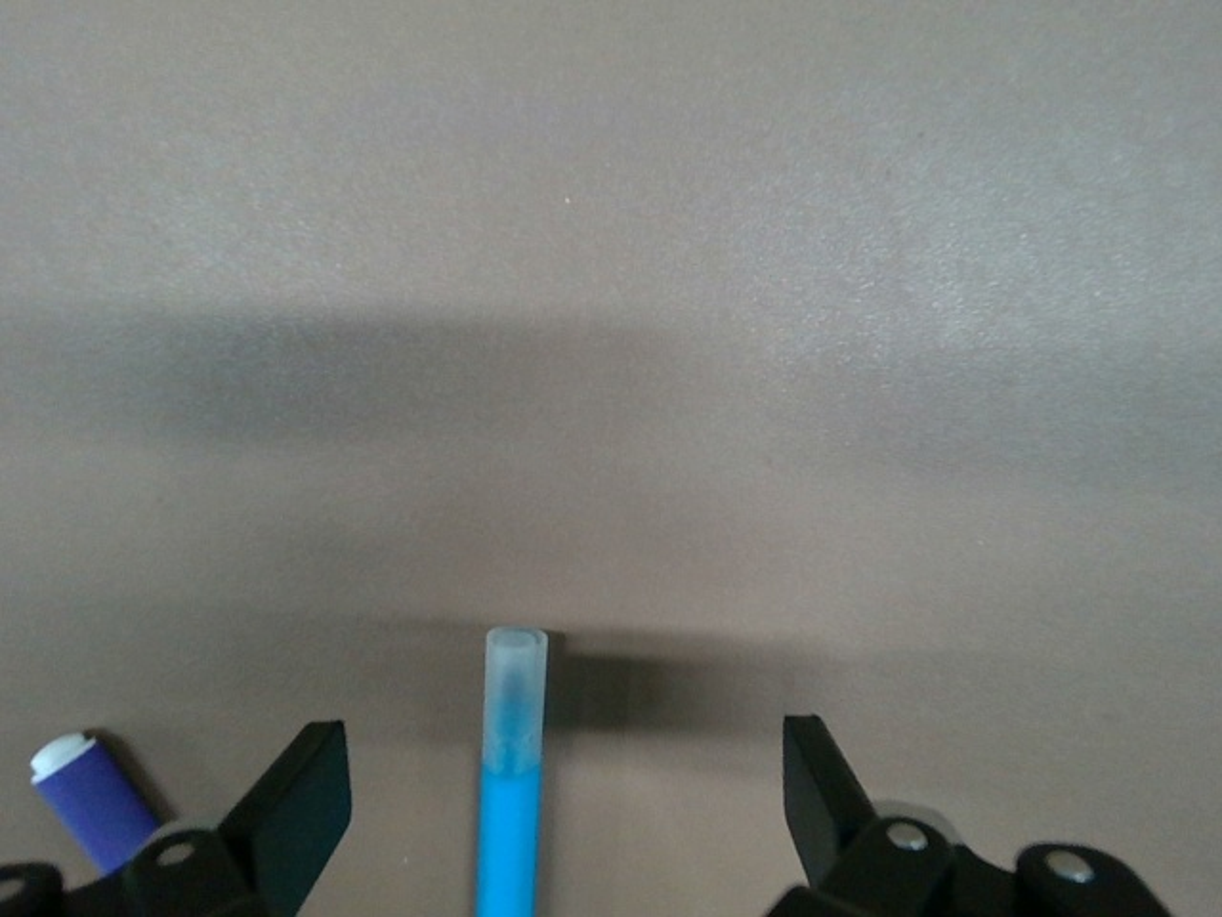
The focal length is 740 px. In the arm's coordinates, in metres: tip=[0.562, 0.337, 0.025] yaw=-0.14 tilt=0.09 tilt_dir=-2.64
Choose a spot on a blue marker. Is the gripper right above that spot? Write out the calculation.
Blue marker: at (516, 663)
Spot straight below the gripper: (581, 671)
Offset right in the picture ≈ -0.015 m
Offset up in the picture ≈ 0.005 m
Picture right, in the arm's axes = (cos(yaw), sin(yaw)) = (cos(-0.14), sin(-0.14)) = (0.990, -0.140)
Picture up, in the arm's axes = (-sin(yaw), cos(yaw)) = (0.140, 0.990)
Move = offset right × picture right + offset up × picture up = -0.015 × (0.990, -0.140) + 0.005 × (0.140, 0.990) = (-0.014, 0.007) m
Target = tip + move = (0.562, 0.337) + (-0.014, 0.007) = (0.548, 0.344) m
Distance to move = √((-0.014)² + 0.007²) = 0.016 m
Lined up (within 0.02 m)? 0.016 < 0.02, so yes
